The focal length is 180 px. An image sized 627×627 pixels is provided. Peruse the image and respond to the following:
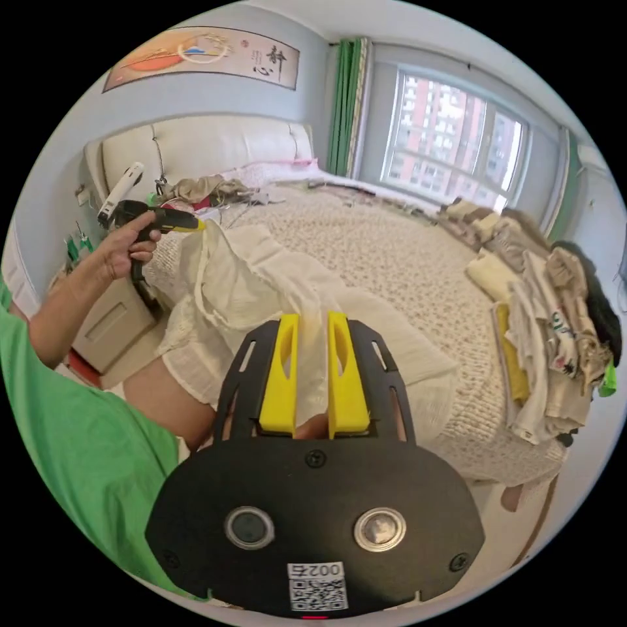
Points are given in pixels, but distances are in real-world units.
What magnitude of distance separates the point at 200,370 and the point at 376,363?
0.370 metres

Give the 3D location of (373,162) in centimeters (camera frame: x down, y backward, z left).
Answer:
(-240.0, -215.9, -88.7)

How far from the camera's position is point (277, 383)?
0.240ft

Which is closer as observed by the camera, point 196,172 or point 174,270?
point 174,270

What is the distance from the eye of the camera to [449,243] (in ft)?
2.566

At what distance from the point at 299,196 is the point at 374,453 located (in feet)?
4.309

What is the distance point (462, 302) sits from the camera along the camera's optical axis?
0.430 meters

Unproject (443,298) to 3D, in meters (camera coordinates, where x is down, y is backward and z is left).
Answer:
(-0.056, -0.436, -0.353)

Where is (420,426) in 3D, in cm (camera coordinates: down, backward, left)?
(17.8, -24.1, -17.2)

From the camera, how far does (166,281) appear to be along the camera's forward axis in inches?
21.52

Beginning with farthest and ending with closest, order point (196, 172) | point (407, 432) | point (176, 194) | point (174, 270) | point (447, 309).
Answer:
point (196, 172)
point (176, 194)
point (174, 270)
point (447, 309)
point (407, 432)

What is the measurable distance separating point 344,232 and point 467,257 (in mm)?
650

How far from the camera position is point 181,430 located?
26.3 cm

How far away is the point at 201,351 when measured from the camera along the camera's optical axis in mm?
350

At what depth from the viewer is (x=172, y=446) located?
0.683 feet

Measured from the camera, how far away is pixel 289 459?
0.145ft

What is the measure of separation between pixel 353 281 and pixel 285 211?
607 mm

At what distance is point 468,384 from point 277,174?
2.008 metres

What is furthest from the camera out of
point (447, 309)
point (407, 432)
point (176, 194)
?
point (176, 194)

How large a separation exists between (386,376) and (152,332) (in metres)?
1.560

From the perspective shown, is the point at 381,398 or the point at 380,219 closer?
the point at 381,398

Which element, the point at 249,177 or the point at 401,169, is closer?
the point at 249,177

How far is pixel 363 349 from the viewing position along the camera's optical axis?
3.49 inches
